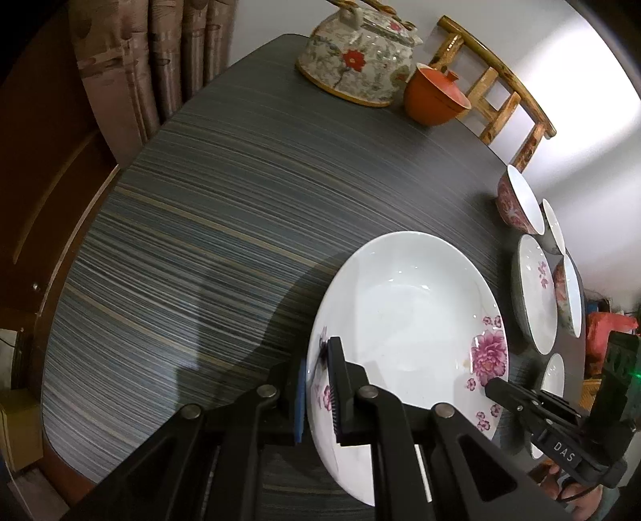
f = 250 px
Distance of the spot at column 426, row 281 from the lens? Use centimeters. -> 17.2 centimeters
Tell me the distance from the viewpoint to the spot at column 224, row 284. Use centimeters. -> 13.9 centimeters
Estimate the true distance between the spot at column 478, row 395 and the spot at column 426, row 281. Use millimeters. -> 114 millimeters
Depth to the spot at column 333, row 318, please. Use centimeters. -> 12.9 centimeters
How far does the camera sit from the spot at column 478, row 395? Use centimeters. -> 15.8 centimeters
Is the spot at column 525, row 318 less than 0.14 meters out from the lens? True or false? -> false
